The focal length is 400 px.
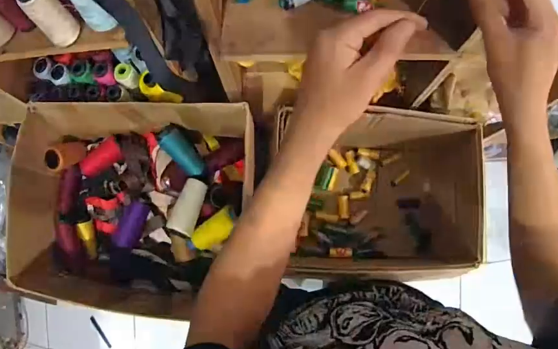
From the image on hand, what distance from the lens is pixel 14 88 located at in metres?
0.679

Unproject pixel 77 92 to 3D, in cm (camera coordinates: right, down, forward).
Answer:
(-38.6, -14.3, 67.6)

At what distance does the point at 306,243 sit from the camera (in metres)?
0.897

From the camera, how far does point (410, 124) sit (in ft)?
2.226

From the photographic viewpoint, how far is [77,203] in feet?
2.562

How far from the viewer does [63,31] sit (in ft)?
1.378

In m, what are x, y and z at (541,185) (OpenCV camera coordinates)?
(0.219, 0.018, 0.282)

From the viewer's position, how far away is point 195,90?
0.545 m

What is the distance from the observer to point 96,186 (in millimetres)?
791

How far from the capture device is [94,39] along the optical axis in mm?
477

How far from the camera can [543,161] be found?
0.905 feet
